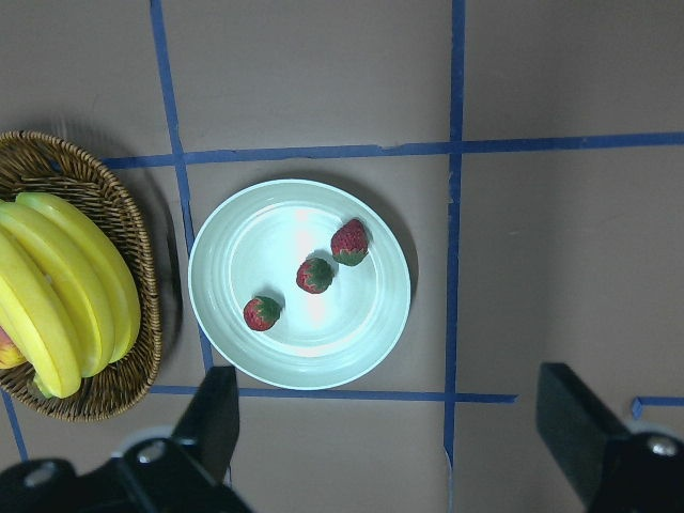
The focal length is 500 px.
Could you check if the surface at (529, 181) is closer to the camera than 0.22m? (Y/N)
N
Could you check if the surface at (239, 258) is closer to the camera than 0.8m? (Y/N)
Y
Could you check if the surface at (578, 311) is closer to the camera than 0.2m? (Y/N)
N
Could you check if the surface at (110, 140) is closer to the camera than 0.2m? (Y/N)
N
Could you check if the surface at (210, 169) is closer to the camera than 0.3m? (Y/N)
N
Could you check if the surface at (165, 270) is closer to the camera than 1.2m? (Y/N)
Y
